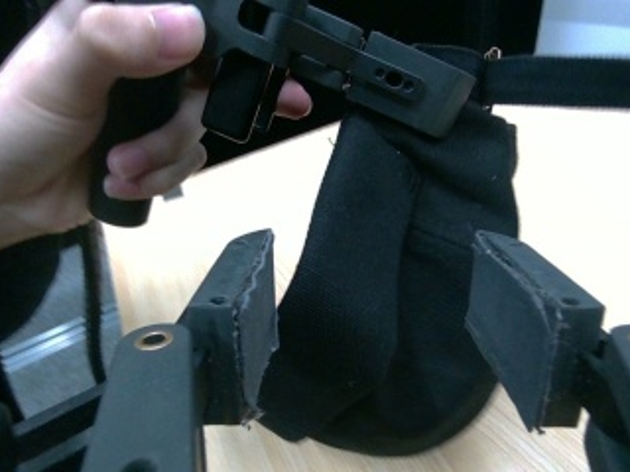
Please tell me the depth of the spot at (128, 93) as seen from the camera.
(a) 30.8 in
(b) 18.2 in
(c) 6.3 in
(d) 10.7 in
c
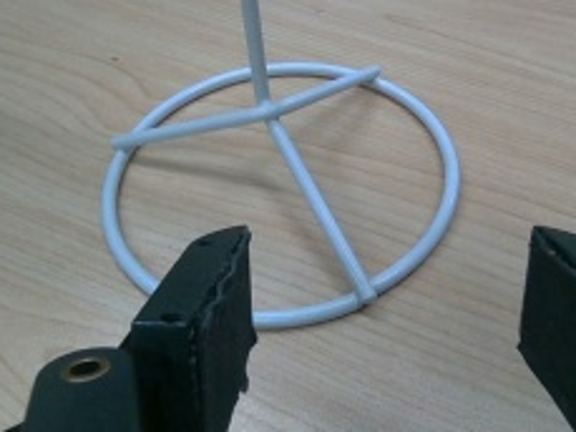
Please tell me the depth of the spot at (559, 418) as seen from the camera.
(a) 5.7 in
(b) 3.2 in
a
